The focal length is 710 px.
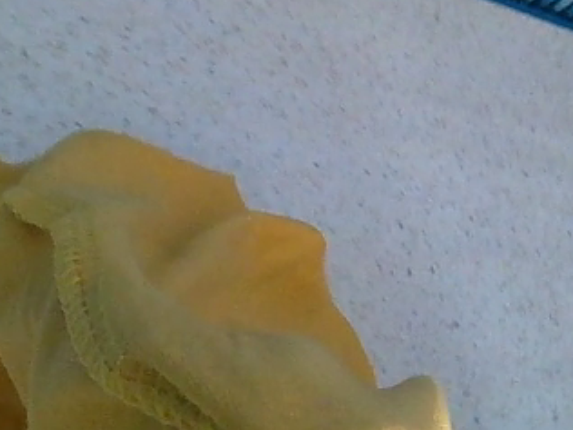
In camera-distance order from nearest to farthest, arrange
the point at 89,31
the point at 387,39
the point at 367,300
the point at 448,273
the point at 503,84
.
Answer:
the point at 89,31 → the point at 367,300 → the point at 448,273 → the point at 387,39 → the point at 503,84

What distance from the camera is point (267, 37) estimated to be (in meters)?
0.462

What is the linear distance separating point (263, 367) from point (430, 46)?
0.489 meters

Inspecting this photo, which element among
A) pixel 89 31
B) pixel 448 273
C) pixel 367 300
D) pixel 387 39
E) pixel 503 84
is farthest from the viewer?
pixel 503 84

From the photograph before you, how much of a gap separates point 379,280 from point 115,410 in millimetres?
342

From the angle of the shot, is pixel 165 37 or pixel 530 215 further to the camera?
pixel 530 215

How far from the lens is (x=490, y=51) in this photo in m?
0.580

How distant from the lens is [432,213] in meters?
0.486

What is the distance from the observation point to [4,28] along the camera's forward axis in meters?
0.370

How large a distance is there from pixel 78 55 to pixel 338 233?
0.184 meters

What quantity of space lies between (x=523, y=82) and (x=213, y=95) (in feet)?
0.969

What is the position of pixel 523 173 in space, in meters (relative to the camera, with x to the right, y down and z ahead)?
(0.185, -0.033, 0.550)

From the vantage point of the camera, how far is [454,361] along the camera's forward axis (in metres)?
0.453

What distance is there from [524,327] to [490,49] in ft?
0.757

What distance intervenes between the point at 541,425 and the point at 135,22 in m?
0.370

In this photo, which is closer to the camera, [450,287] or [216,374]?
[216,374]

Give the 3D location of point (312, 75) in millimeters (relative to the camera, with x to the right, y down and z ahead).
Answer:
(18, -93, 471)

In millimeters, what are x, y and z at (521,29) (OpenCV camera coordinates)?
(205, -161, 613)

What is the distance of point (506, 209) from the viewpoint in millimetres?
527

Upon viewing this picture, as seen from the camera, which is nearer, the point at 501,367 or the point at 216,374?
the point at 216,374

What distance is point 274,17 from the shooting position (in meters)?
0.470

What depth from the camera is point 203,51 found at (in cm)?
43.1

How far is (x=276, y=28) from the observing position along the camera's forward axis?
0.468m
